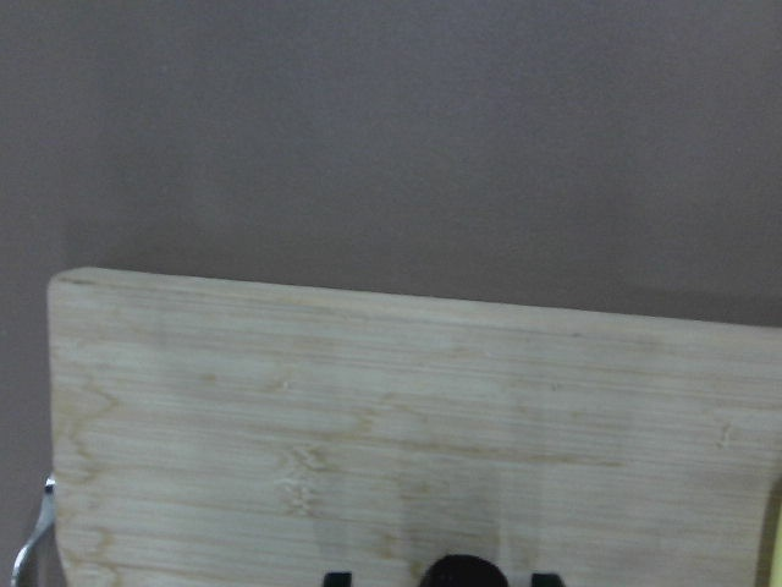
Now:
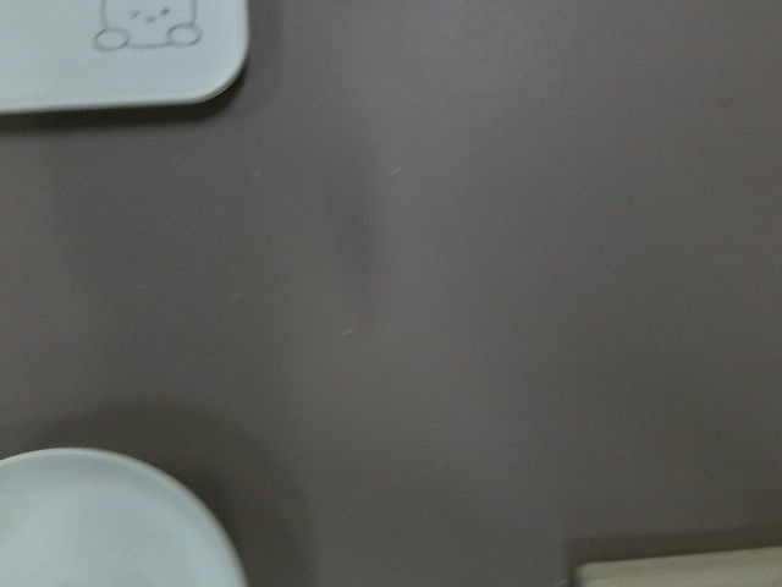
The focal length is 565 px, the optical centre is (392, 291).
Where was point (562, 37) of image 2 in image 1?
out of view
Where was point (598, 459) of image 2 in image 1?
[119, 65]
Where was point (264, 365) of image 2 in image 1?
out of view
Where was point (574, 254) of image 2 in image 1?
out of view
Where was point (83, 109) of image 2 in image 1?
out of view
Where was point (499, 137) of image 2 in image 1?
out of view
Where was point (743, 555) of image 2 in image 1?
[367, 293]
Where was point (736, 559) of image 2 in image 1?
[345, 294]
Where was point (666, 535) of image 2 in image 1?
[240, 239]
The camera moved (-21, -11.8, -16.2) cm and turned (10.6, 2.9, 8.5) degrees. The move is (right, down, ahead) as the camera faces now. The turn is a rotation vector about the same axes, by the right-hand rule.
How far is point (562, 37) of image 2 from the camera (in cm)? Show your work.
Same point in image 1: out of view, so can't triangulate
Depth by eye ≈ 32.9 cm
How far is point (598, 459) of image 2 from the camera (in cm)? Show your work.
Same point in image 1: (119, 65)
Lens distortion: small
Corrected for the turn = (119, 65) rotated by (-10.6, -2.9, -8.5) degrees = (75, 217)
Shift in x = 75 − 598 = -523 px
Pixels from centre = 75 − 392 = -317 px
Depth = (focal length × move right − pixels from centre × move ahead) ÷ shift = (565 × (-21) − (-317) × (-16.2)) ÷ (-523) = (-11865 − 5135.4) ÷ (-523) = -17000.4 ÷ (-523) = 32.5 cm
